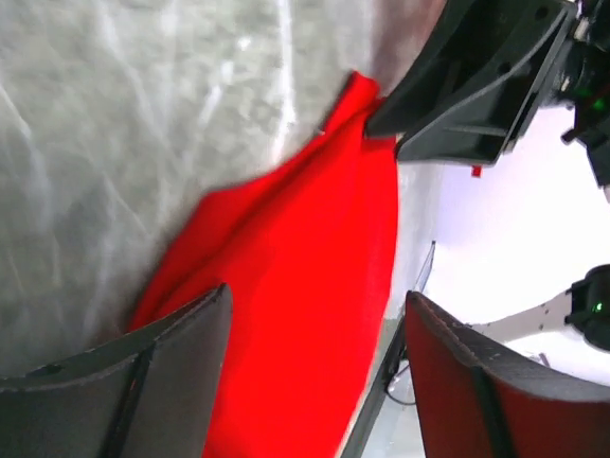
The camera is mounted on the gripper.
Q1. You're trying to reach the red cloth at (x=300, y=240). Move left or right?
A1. left

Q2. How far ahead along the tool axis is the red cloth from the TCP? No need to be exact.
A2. 2 inches

